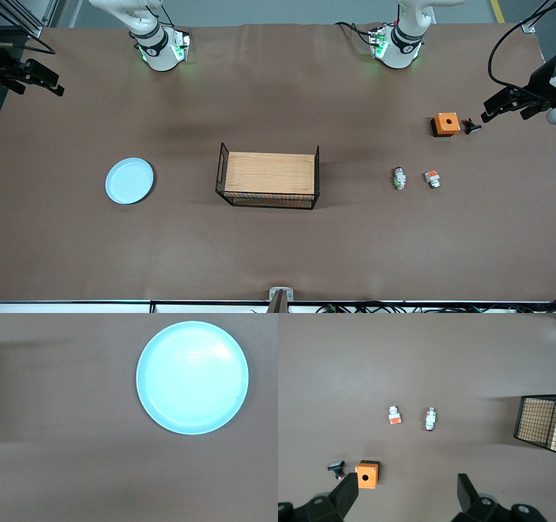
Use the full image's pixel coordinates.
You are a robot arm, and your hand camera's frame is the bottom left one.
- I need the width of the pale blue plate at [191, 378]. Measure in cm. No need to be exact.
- Around 19 cm.
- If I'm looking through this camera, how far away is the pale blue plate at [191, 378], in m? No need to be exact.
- Around 0.63 m.
